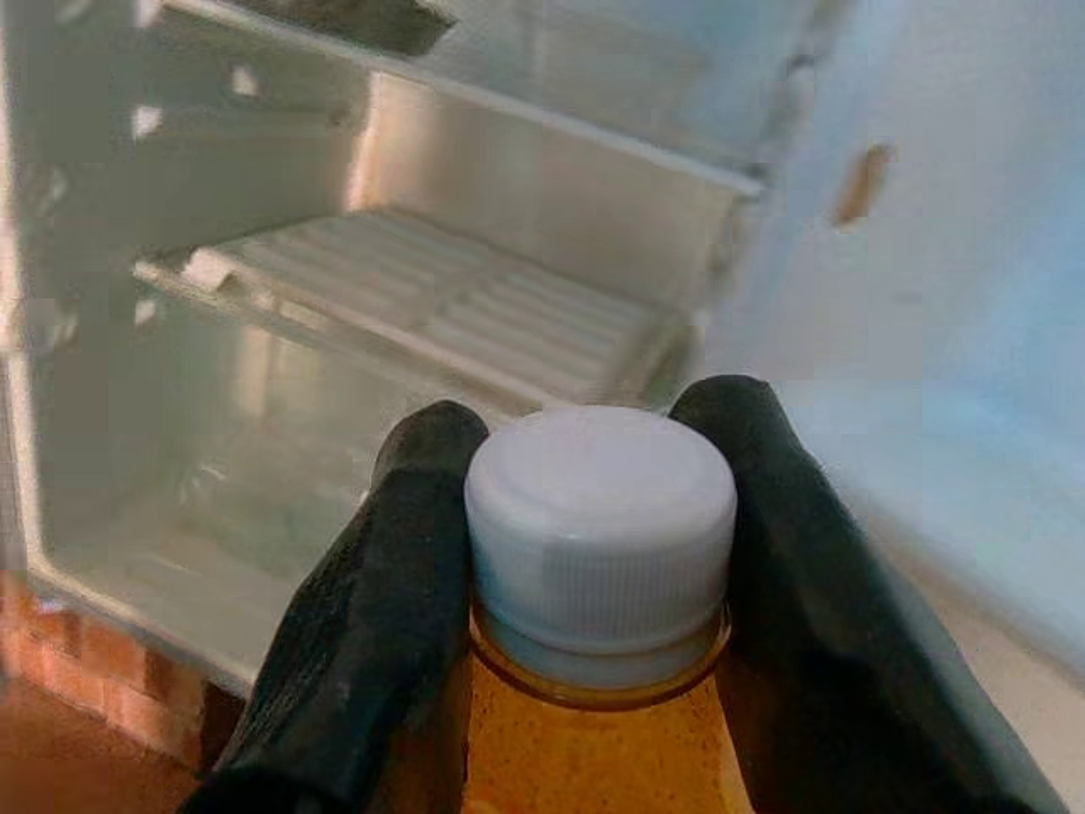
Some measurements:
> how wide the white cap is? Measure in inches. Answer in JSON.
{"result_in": 1.0}
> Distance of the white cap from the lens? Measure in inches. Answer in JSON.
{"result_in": 2.5}
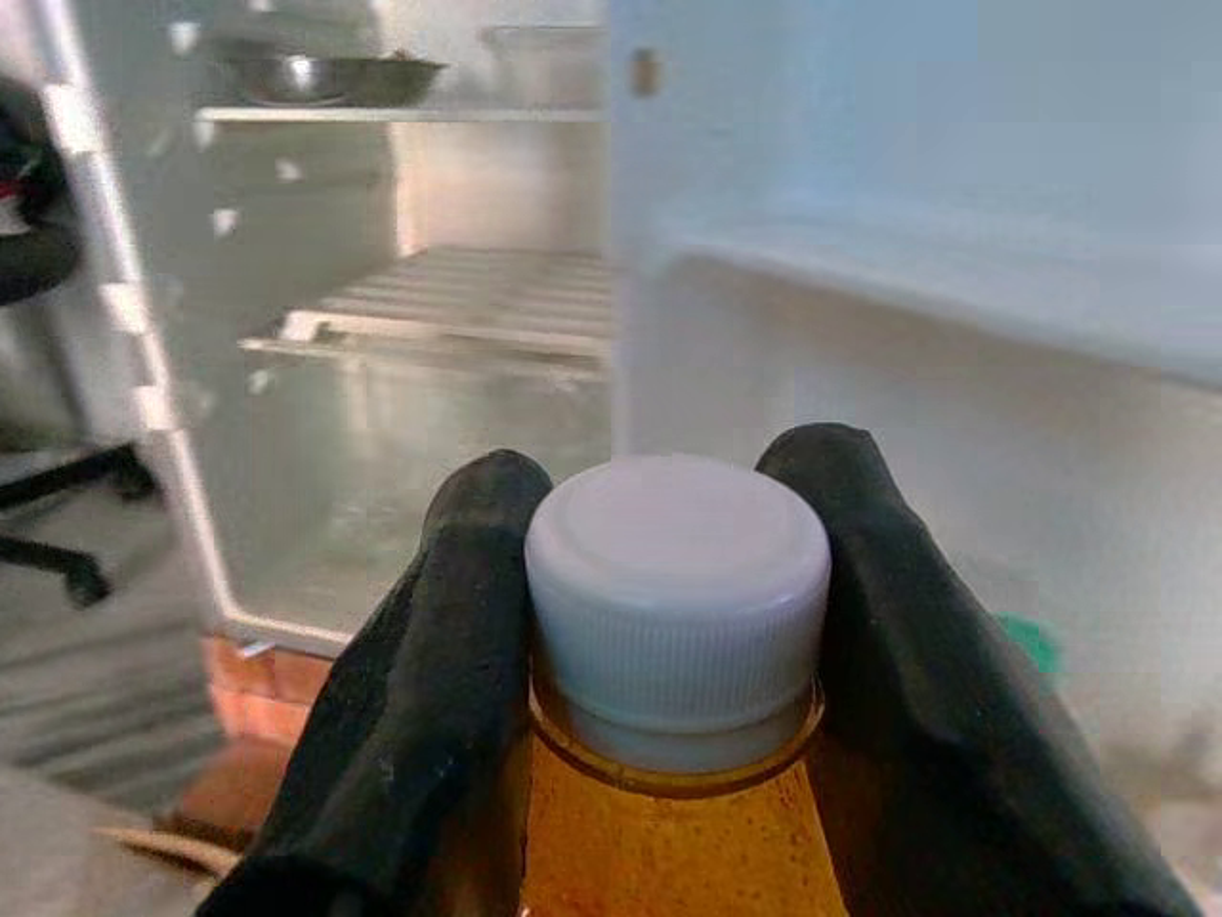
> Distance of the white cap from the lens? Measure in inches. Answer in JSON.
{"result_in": 2.5}
